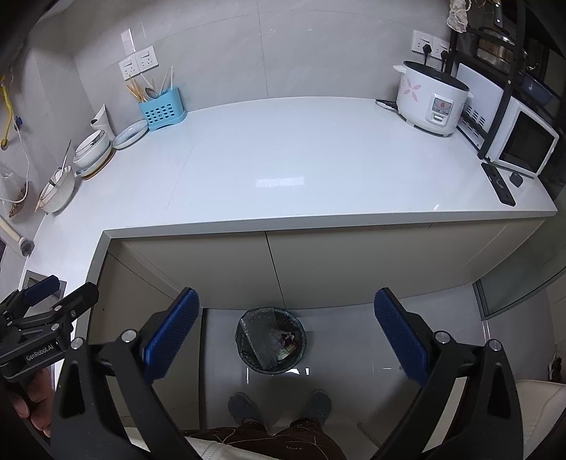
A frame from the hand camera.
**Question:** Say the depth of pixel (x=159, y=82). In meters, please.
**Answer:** Maybe 0.579 m.

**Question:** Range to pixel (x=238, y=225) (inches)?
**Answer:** 15.7 in.

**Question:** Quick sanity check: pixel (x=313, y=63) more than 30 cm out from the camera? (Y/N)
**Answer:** Y.

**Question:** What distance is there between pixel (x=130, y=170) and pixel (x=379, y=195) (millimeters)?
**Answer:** My estimate is 687 mm.

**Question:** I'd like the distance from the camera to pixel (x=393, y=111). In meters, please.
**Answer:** Approximately 0.612 m.

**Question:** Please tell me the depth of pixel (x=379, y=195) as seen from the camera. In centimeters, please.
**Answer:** Somewhere near 39.6 cm.

